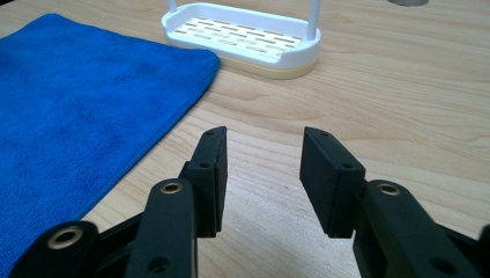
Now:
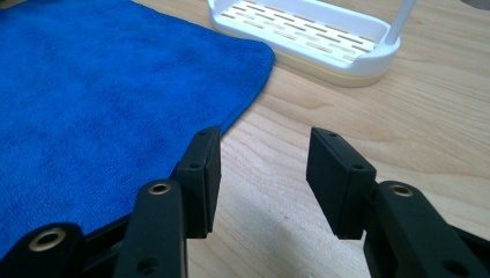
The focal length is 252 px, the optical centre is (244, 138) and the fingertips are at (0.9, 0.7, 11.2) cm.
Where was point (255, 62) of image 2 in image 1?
[200, 67]
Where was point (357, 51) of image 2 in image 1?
[289, 49]
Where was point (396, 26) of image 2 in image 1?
[312, 23]
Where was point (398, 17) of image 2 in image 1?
[310, 15]
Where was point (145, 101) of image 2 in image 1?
[105, 108]
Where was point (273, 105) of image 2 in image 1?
[216, 101]
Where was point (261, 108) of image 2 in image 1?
[206, 103]
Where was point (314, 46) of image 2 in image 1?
[253, 49]
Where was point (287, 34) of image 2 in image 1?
[230, 41]
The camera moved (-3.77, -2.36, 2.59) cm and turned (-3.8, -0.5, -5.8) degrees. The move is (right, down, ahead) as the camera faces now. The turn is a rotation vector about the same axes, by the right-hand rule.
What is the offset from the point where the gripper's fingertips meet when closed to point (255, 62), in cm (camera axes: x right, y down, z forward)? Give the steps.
In image 1: (200, 67)
Lens distortion: small
Without the rotation = (200, 67) rotated by (3.8, 0.5, 5.8) degrees = (210, 45)
Shift in x = 210 - 255 = -45 px
Pixels from centre = 210 - 244 = -34 px
Depth = (focal length * move right - pixels from centre * move ahead) / shift = (252 * (-3.77) - (-34) * 2.59) / (-45) = (-950.04 - (-88.06)) / (-45) = -861.98 / (-45) = 19.2 cm
Right of the camera = (x - centre x) * depth / focal length = (255 - 244) * 19.2 / 252 = 0.8 cm
Down from the camera = (y - centre y) * depth / focal length = (62 - 138) * 19.2 / 252 = -5.8 cm
From the fingertips = (right, down, depth) - fingertips = (0.8, -5.8, 19.2) - (0.9, 0.7, 11.2) = (-0.1, -6.5, 8.0) cm
Would closing now pinch that exact spot? no
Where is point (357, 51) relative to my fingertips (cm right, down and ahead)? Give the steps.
In image 1: (289, 49)
Lens distortion: small
Without the rotation = (289, 49) rotated by (3.8, 0.5, 5.8) degrees = (302, 35)
Shift in x = 302 - 357 = -55 px
Pixels from centre = 302 - 244 = 58 px
Depth = (focal length * move right - pixels from centre * move ahead) / shift = (252 * (-3.77) - 58 * 2.59) / (-55) = (-950.04 - 150.22) / (-55) = -1100.26 / (-55) = 20.0 cm
Right of the camera = (x - centre x) * depth / focal length = (357 - 244) * 20.0 / 252 = 9.0 cm
Down from the camera = (y - centre y) * depth / focal length = (51 - 138) * 20.0 / 252 = -6.9 cm
From the fingertips = (right, down, depth) - fingertips = (9.0, -6.9, 20.0) - (0.9, 0.7, 11.2) = (8.1, -7.6, 8.8) cm
Would closing now pinch that exact spot? no
